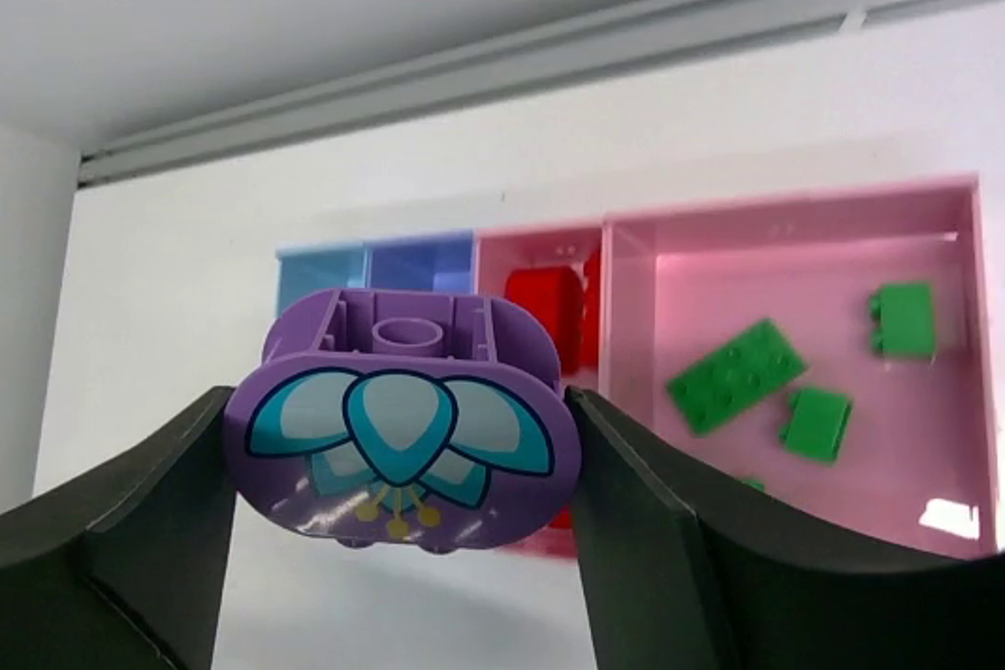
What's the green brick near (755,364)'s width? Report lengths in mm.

~33 millimeters.

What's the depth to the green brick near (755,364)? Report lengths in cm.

~36.8 centimeters.

